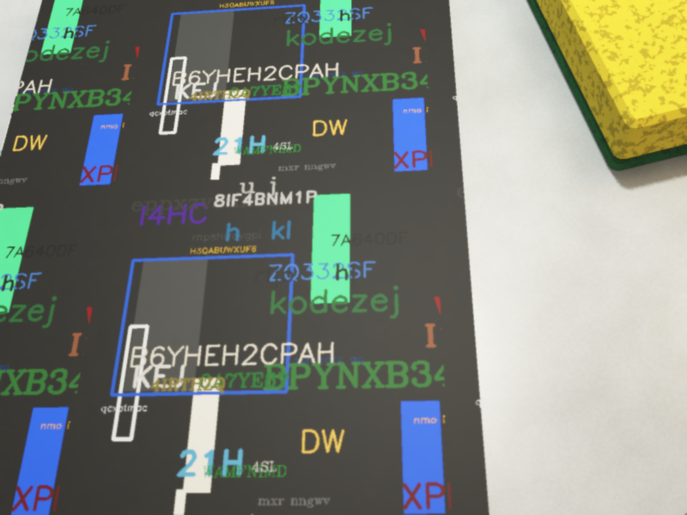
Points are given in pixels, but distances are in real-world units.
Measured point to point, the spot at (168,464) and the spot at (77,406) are 32 millimeters apart.
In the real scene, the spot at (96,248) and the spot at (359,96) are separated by 97 millimeters, point to point.
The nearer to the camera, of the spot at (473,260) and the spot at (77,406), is the spot at (77,406).
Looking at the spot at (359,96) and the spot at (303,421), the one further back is the spot at (359,96).
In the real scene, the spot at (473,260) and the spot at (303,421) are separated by 80 millimeters, point to point.
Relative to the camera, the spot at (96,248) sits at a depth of 225 millimeters.
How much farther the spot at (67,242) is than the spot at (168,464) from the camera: 35 millimeters.
